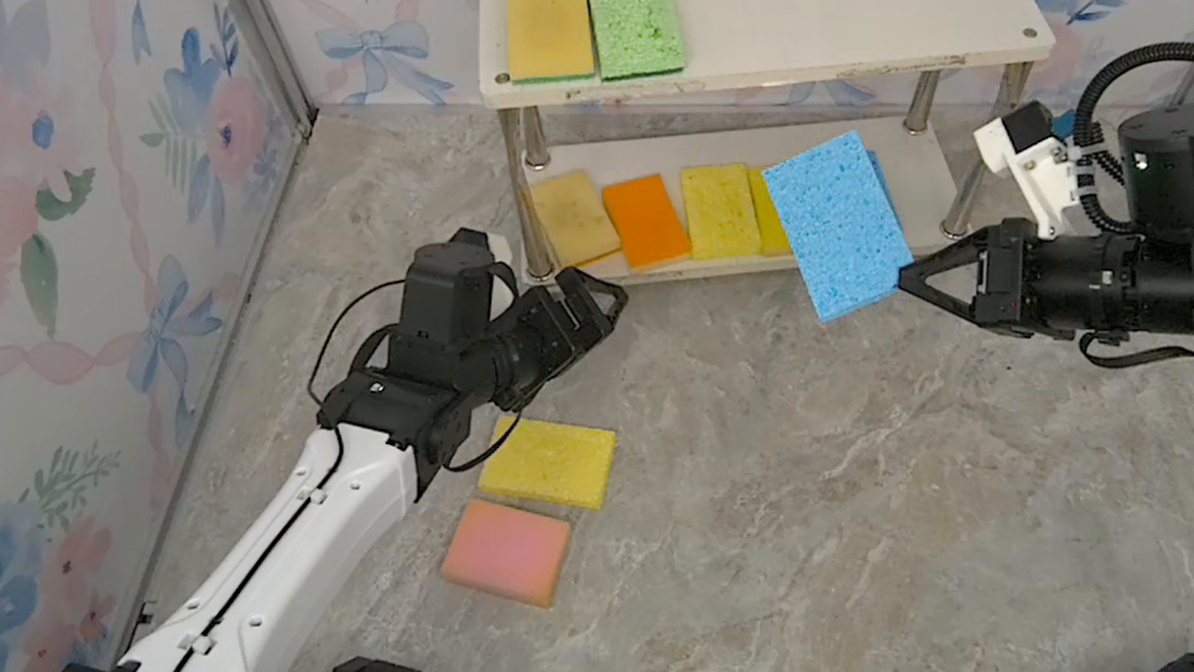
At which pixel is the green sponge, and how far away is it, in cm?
(635, 16), 79.5 cm
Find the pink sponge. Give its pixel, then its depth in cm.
(519, 557), 85.4 cm
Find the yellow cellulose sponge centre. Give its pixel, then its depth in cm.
(721, 219), 101.9 cm
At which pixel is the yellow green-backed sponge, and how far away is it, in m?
(551, 26), 0.792 m
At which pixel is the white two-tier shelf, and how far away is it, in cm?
(606, 22), 78.7 cm
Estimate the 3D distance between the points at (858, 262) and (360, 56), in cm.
81.6
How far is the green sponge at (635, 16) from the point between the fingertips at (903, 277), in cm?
32.9
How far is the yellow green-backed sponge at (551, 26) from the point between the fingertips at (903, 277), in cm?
36.9
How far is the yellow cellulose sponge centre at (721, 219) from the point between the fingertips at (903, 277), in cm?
39.9
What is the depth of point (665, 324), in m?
1.025
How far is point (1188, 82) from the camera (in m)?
1.215
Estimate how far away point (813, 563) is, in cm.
86.6
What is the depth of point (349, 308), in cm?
70.3
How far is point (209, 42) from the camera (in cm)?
105.6
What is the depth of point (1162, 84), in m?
1.247
